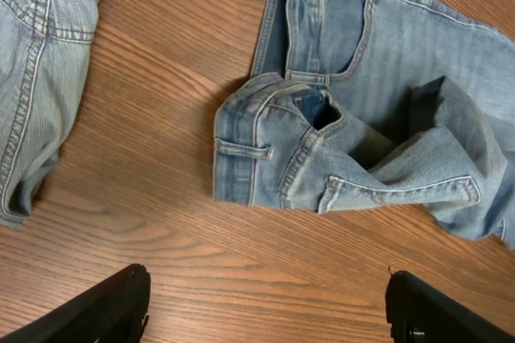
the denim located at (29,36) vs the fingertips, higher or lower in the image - higher
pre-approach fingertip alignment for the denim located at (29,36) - left by 19 centimetres, then up by 6 centimetres
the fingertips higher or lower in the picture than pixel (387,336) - higher
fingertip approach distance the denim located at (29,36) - 20 centimetres
